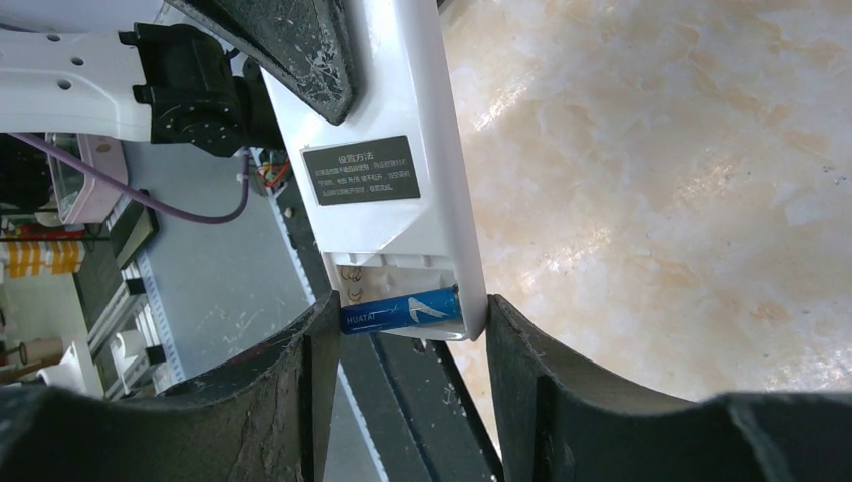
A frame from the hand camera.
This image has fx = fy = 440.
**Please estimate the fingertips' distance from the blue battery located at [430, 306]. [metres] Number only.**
0.018

